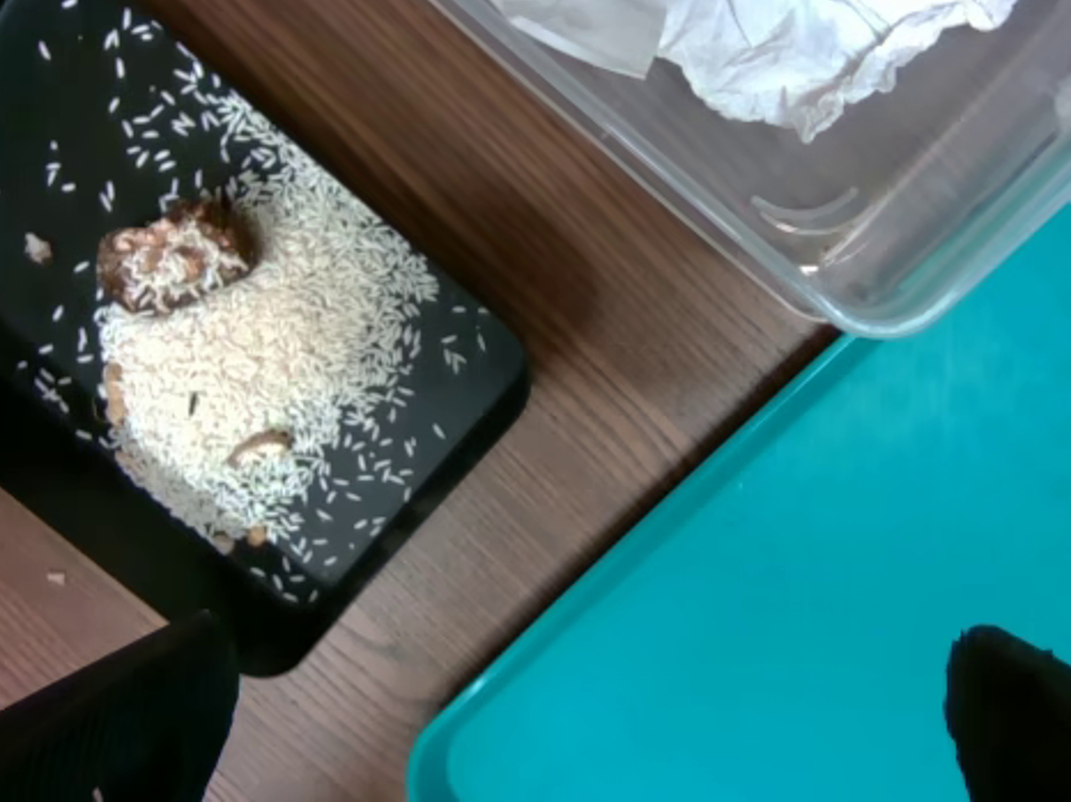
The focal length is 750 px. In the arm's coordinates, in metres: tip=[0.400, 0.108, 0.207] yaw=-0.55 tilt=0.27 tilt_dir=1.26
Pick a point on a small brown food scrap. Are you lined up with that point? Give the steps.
Small brown food scrap: at (171, 260)
Going straight down, the gripper lands at: (626, 372)
Error right in the picture ≈ -0.174 m
Error up in the picture ≈ 0.043 m
Picture right, in the arm's axes = (cos(yaw), sin(yaw)) = (cos(-0.55), sin(-0.55)) = (0.853, -0.523)
Picture up, in the arm's axes = (-sin(yaw), cos(yaw)) = (0.523, 0.853)
Move = error right · picture right + error up · picture up = -0.174 · (0.853, -0.523) + 0.043 · (0.523, 0.853) = (-0.126, 0.128) m
New position = tip + move = (0.400, 0.108) + (-0.126, 0.128) = (0.274, 0.236) m
Length of the move = √((-0.126)² + 0.128²) = 0.180 m
Lined up (within 0.02 m)? 0.180 ≥ 0.02, so no
